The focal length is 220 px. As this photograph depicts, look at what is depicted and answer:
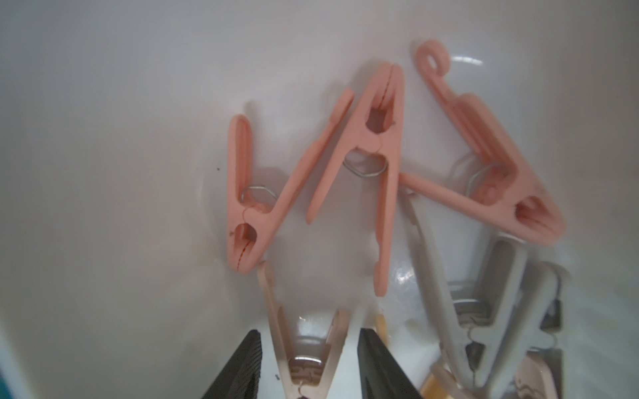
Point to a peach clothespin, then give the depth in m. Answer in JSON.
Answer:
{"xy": [331, 352], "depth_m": 0.103}

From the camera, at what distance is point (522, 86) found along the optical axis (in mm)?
79

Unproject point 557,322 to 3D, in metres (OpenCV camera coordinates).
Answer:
(0.094, 0.039, 0.084)

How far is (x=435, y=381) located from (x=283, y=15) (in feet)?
0.522

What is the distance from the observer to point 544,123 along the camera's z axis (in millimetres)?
80

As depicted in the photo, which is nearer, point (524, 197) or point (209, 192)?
point (524, 197)

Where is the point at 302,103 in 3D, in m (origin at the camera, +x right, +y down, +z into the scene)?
(-0.003, -0.039, 0.088)

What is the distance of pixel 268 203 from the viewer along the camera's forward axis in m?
0.096

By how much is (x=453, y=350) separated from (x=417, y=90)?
0.320 feet

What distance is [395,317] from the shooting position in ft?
0.336

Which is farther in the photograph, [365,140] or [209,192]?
[209,192]

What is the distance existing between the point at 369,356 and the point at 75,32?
6.70 inches

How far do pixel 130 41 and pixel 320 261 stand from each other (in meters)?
0.119

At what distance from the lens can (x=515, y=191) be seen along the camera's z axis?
0.076m

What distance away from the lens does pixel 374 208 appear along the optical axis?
0.094 metres

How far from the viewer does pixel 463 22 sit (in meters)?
0.078

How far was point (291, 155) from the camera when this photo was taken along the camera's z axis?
93mm
